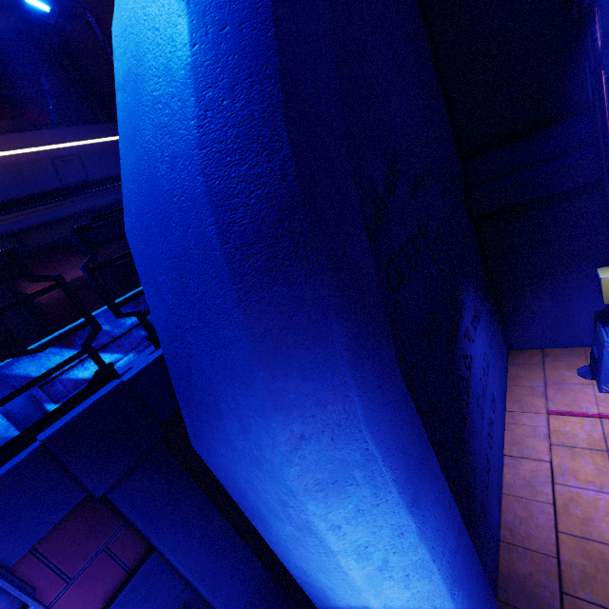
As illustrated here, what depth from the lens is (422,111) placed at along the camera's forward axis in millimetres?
4453

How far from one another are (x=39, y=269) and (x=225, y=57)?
8.29 metres

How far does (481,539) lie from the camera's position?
368 centimetres

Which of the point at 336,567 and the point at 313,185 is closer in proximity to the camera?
the point at 313,185

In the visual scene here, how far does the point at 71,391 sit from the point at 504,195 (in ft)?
23.1

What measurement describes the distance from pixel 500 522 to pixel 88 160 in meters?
10.7

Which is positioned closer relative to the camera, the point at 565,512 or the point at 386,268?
the point at 386,268

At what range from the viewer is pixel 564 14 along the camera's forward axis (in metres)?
4.62

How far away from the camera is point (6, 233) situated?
6574 millimetres

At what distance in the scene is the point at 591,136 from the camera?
16.1 feet

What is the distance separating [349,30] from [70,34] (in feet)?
28.8

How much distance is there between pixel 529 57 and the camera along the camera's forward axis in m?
5.03

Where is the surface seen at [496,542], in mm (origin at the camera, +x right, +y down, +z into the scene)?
(2617, 3254, 4156)

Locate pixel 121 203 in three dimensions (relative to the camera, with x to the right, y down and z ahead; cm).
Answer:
(-514, -284, 855)

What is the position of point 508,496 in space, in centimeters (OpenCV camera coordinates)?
(315, 296, 470)

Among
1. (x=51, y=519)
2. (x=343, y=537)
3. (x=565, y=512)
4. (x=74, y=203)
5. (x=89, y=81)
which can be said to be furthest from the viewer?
(x=89, y=81)

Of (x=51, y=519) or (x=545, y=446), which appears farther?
(x=545, y=446)

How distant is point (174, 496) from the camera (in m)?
2.62

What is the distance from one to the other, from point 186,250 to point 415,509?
77.7 inches

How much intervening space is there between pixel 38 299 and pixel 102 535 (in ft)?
22.5

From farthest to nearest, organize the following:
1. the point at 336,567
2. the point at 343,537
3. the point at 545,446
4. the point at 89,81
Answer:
the point at 89,81 > the point at 545,446 > the point at 336,567 > the point at 343,537

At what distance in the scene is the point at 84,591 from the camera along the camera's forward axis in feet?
7.60

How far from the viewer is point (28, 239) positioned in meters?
7.03
